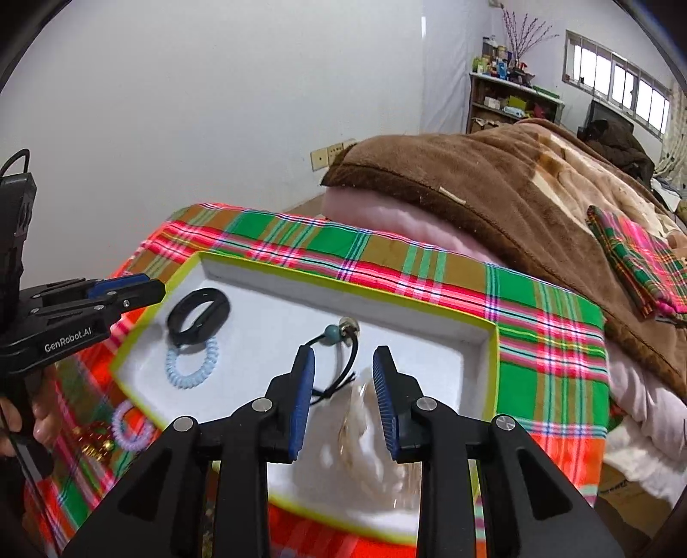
In this image, which is closer: point 434,408 or point 326,252?
Answer:
point 434,408
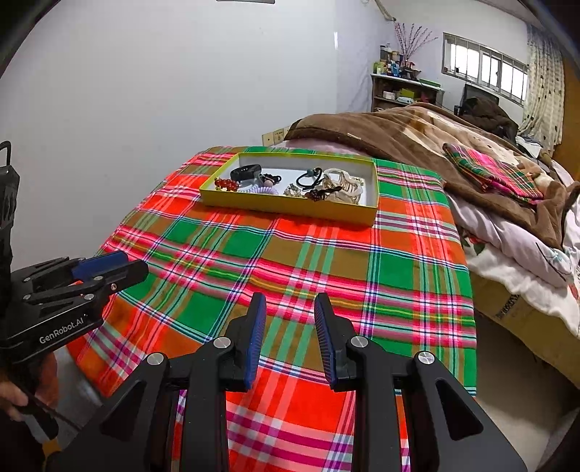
In this image, which is closer: point 452,114 or point 426,320?
Answer:
point 426,320
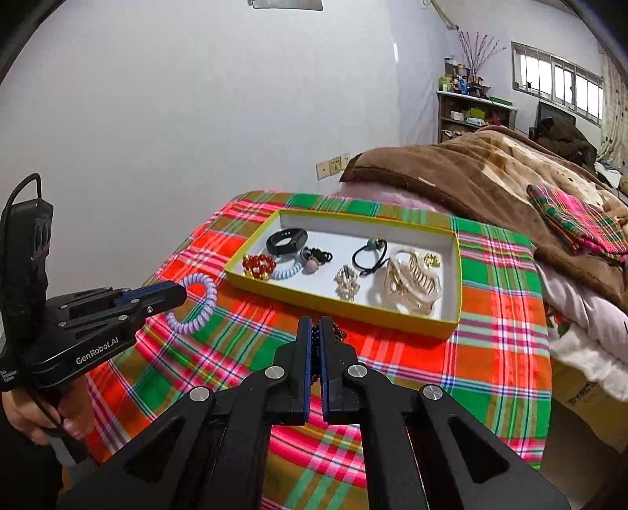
In this image, which is closer: point 280,463 or point 183,80?
Answer:
point 280,463
